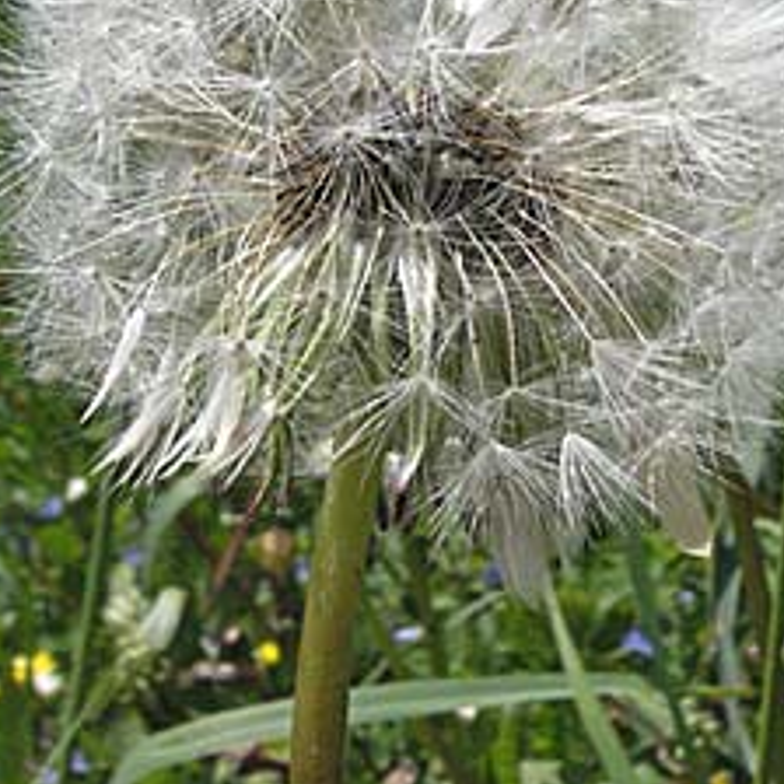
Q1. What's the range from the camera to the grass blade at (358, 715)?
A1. About 0.296 m

